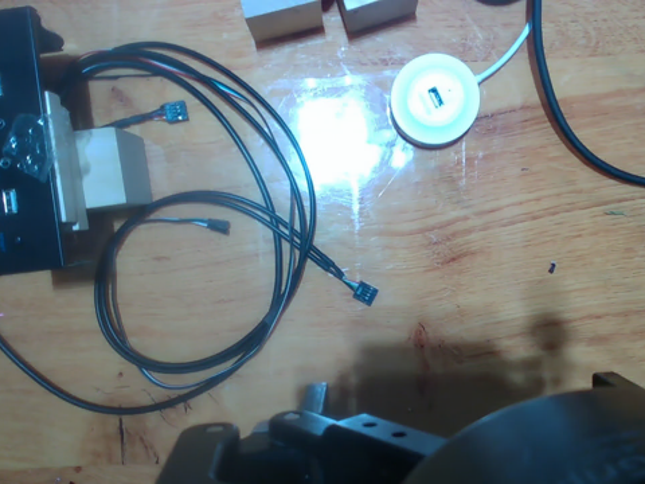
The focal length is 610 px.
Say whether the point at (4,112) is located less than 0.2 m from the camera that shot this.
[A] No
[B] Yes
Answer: A
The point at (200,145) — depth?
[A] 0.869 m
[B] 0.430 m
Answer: B
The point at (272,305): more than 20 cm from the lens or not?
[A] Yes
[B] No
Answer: A
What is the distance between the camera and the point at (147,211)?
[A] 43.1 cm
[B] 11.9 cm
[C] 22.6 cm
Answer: A
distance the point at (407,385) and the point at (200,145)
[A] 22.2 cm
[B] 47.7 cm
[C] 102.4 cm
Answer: A
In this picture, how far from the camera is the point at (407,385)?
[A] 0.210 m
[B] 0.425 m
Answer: B
